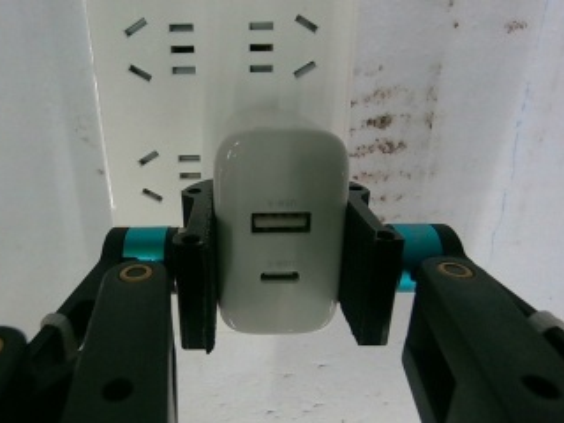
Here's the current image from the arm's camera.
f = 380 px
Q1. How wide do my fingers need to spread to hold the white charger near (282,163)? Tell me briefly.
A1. 30 mm, roughly.

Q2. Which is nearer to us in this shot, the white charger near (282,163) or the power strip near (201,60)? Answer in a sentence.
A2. Pretty sure it's the white charger.

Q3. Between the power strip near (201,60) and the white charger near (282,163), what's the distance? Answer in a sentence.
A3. My estimate is 56 mm.

